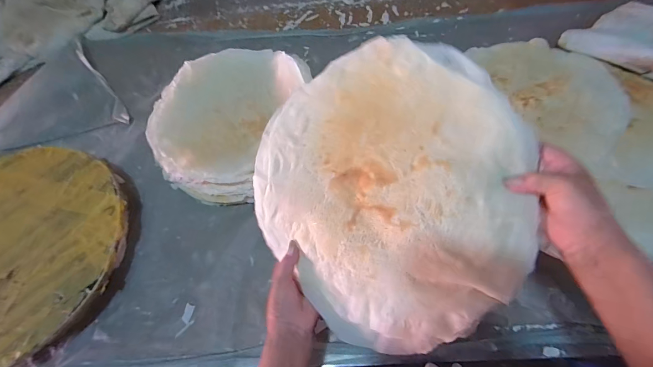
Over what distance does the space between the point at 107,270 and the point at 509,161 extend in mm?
635

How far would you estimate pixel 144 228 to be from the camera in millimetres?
640

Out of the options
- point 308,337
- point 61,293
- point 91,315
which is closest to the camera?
point 308,337

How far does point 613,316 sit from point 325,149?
354 mm

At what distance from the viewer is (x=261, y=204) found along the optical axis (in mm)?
466

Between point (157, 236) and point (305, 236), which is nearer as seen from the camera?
point (305, 236)

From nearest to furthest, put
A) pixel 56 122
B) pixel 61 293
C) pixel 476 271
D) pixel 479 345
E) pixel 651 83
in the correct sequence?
pixel 476 271 < pixel 479 345 < pixel 61 293 < pixel 651 83 < pixel 56 122

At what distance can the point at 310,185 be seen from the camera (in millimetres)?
431

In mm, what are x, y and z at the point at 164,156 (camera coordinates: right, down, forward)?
(-313, -53, 619)

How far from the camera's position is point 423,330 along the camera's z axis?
1.141ft

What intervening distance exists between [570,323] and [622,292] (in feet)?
0.84

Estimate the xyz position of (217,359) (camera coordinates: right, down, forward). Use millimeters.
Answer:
(-179, 290, 518)

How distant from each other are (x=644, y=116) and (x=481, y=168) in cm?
51.5

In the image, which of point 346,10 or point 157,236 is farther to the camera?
point 346,10

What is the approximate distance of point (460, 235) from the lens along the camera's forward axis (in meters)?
0.35

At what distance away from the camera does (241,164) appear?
0.61 m

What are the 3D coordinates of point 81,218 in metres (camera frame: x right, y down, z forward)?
(-0.456, 0.065, 0.597)

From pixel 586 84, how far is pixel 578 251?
0.51 meters

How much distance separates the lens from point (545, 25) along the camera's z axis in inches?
31.23

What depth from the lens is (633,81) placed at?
66.5 centimetres

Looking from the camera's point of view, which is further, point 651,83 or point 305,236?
point 651,83

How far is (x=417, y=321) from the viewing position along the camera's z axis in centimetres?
35.1

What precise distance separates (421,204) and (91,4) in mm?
1122
